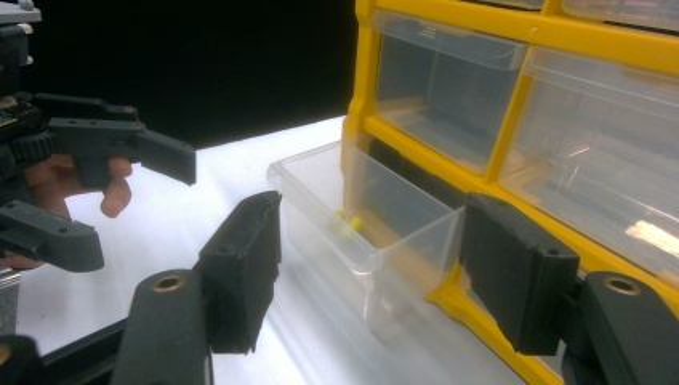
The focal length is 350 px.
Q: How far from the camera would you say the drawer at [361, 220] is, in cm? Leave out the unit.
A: 31.5
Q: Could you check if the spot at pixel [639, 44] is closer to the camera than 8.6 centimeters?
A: No
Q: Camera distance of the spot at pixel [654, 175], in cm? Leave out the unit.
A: 15.2
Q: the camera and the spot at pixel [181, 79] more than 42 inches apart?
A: No
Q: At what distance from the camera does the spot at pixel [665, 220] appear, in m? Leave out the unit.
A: 0.153
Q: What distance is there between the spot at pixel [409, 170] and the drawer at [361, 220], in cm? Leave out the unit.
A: 6.7
